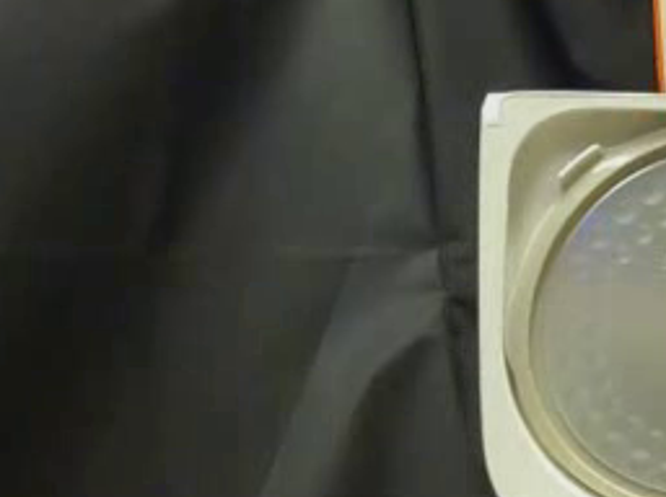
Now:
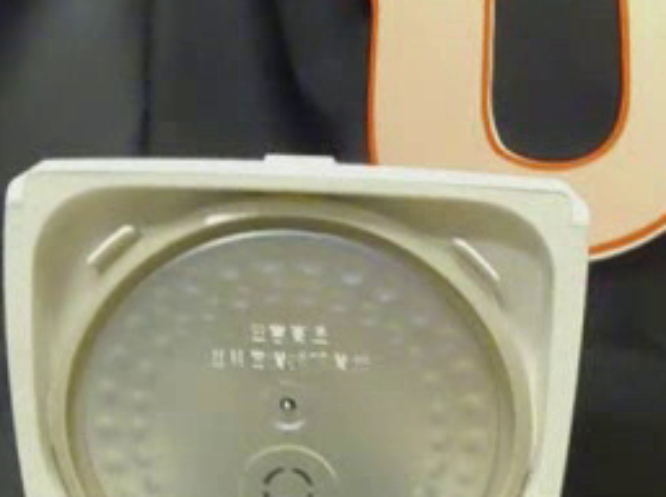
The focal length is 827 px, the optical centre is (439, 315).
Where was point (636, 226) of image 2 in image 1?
out of view
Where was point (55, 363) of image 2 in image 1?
[521, 275]
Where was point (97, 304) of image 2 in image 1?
[563, 216]
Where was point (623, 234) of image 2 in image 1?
out of view
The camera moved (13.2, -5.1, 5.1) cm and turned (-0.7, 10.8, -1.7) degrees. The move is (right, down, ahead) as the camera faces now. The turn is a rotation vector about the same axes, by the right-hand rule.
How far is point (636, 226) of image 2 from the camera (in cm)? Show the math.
In image 1: out of view, so can't triangulate
Estimated depth ≈ 55.8 cm
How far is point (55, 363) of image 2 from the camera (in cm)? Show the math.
In image 1: (521, 275)
Lens distortion: too large to triangulate
Estimated depth ≈ 33.2 cm
